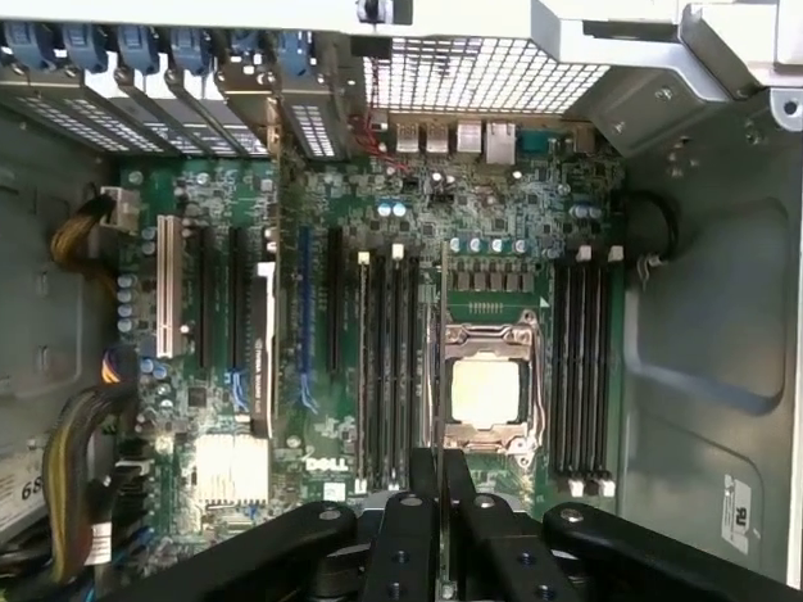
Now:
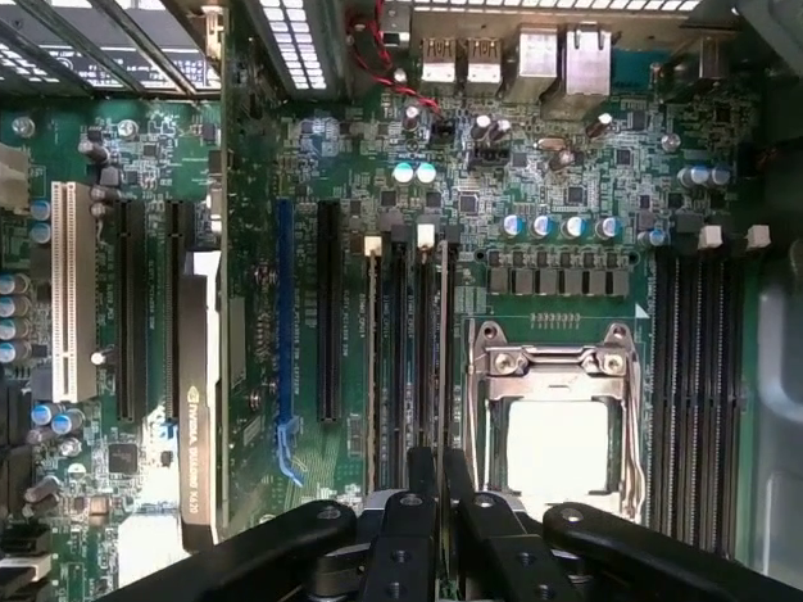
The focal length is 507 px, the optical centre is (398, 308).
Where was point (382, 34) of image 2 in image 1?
[371, 123]
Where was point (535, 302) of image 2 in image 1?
[472, 295]
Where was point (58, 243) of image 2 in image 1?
[161, 254]
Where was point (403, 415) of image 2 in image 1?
[383, 369]
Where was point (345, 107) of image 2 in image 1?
[347, 164]
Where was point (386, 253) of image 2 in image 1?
[373, 262]
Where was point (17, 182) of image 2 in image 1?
[133, 215]
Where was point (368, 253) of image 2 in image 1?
[360, 263]
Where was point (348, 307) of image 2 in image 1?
[347, 297]
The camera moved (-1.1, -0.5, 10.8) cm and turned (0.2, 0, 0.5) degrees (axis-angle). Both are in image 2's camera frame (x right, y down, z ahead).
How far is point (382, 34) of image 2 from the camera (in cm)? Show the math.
In image 1: (371, 123)
Lens distortion: small
With the camera's turn undone = (371, 123) rotated by (-0.2, 0, -0.5) degrees = (369, 125)
Disparity in y = 125 − 34 = 91 px
Pixels from centre = 125 − 308 = -183 px
Depth = (focal length × move down − pixels from centre × move ahead) / disparity = (507 × (-0.5) − (-183) × 10.8) / 91 = (-253.5 − (-1976.4)) / 91 = 1722.9 / 91 = 18.9 cm
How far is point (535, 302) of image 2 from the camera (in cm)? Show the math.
In image 1: (472, 295)
Lens distortion: small
With the camera's turn undone = (472, 295) rotated by (-0.2, 0, -0.5) degrees = (472, 296)
Disparity in x = 472 − 535 = -63 px
Pixels from centre = 472 − 398 = 74 px
Depth = (focal length × move right − pixels from centre × move ahead) / disparity = (507 × (-1.1) − 74 × 10.8) / (-63) = (-557.7 − 799.2) / (-63) = -1356.9 / (-63) = 21.5 cm
